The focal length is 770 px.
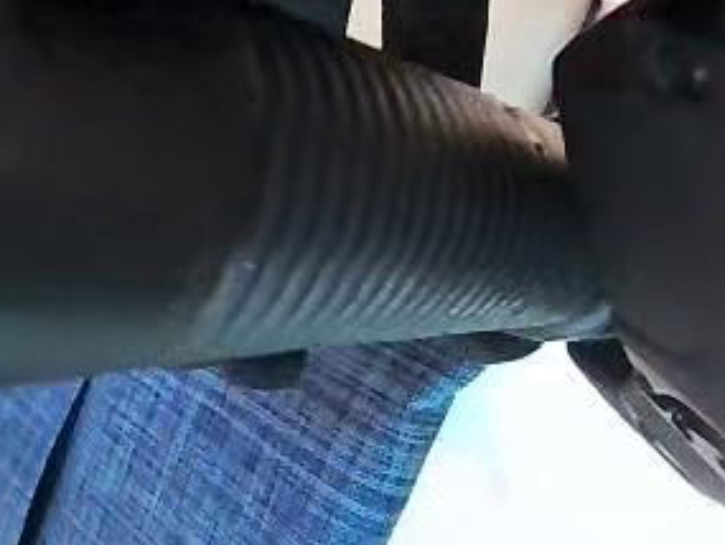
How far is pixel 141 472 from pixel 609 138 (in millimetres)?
142

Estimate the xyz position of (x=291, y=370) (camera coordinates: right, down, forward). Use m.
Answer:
(-0.007, 0.009, 0.071)

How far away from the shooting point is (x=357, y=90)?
0.07 meters

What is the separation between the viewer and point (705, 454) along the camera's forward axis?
9.2 centimetres

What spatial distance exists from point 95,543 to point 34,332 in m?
0.16

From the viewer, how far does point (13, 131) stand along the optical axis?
1.77 inches

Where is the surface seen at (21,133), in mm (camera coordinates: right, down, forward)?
(-21, -9, 45)

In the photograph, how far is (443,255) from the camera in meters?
0.07

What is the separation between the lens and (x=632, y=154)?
0.07 metres

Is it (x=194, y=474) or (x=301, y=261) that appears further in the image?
(x=194, y=474)

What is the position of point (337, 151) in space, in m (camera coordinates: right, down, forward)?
(-0.002, -0.010, 0.062)

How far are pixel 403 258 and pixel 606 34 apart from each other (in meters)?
0.03

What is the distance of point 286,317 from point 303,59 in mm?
21

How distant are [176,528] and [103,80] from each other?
0.15 meters

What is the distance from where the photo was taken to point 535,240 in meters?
0.08

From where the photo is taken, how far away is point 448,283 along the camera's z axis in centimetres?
7.3

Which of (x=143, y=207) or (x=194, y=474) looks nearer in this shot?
(x=143, y=207)

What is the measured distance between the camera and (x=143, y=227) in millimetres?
52

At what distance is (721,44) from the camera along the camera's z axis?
2.48 inches
